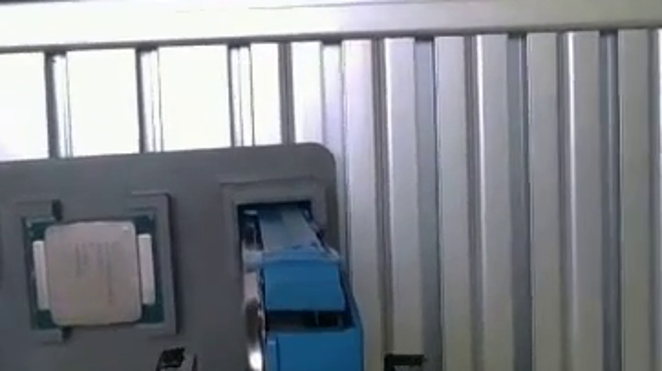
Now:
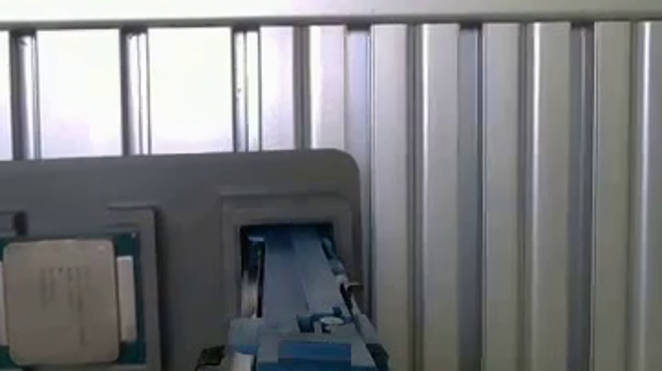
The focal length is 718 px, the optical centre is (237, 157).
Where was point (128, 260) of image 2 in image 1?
[147, 237]
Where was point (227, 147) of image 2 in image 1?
[226, 142]
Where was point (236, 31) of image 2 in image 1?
[231, 48]
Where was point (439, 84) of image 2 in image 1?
[400, 87]
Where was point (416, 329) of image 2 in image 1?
[386, 291]
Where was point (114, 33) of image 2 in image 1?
[130, 52]
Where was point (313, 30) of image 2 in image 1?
[295, 45]
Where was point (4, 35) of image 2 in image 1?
[39, 55]
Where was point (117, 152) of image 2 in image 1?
[135, 149]
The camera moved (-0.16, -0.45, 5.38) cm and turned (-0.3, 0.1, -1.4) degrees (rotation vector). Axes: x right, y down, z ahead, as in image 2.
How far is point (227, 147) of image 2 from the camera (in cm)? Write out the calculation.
Same point in image 1: (226, 142)
Lens distortion: small
With the camera's turn undone = (226, 142) rotated by (0.3, -0.1, 1.4) degrees = (225, 138)
Parallax in y = 138 − 147 = -9 px, too small to triangulate
Depth by eye ≈ 25.5 cm
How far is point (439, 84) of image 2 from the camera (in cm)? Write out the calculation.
Same point in image 1: (400, 87)
Lens distortion: small
With the camera's turn undone = (400, 87) rotated by (0.3, -0.1, 1.4) degrees = (400, 87)
Parallax in x = 400 − 439 = -39 px
Pixels from centre = 400 − 237 = 163 px
Depth = (focal length × move right − pixels from centre × move ahead) / parallax = (718 × (-0.16) − 163 × 5.38) / (-39) = (-114.88 − 876.94) / (-39) = -991.82 / (-39) = 25.4 cm
